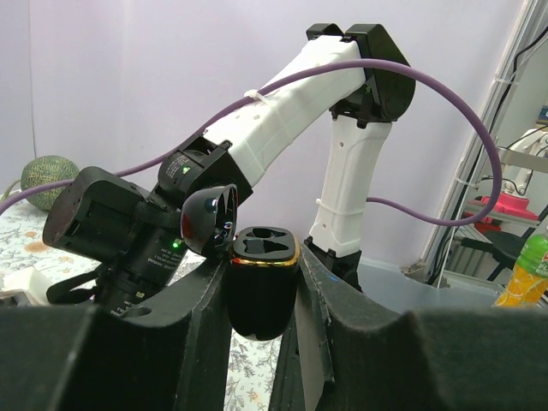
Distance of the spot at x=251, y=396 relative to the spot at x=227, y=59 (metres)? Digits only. 0.647
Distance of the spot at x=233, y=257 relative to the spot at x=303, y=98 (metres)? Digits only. 0.255
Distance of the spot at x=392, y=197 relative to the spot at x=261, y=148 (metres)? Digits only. 0.540
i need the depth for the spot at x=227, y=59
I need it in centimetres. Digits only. 73.3
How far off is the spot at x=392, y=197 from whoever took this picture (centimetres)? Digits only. 77.4
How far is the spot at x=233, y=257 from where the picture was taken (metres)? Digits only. 0.119
